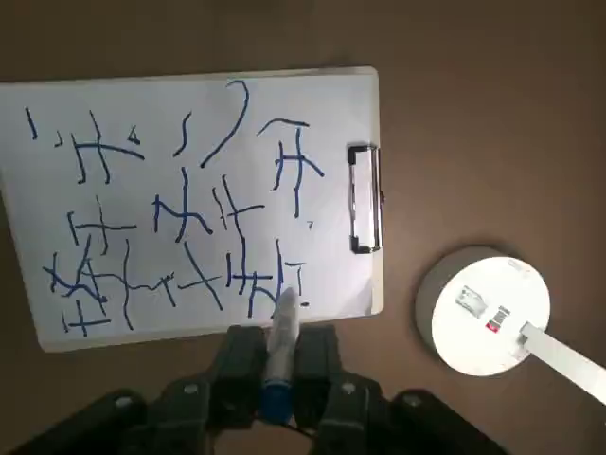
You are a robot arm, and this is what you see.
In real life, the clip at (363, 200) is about 97 mm long.
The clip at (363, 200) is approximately 30 mm in width.
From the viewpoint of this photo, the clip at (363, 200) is 322 mm away.
